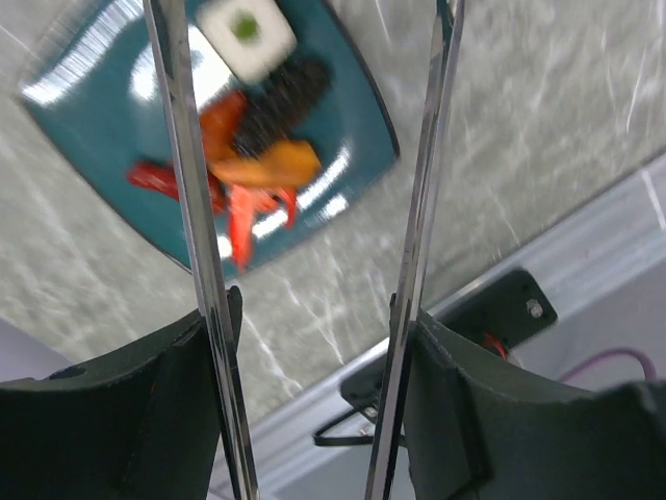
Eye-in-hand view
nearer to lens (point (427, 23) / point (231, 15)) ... point (231, 15)
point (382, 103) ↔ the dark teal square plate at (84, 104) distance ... 181 mm
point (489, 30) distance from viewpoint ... 256 mm
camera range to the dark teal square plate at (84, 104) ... 244 mm
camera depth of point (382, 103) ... 252 mm
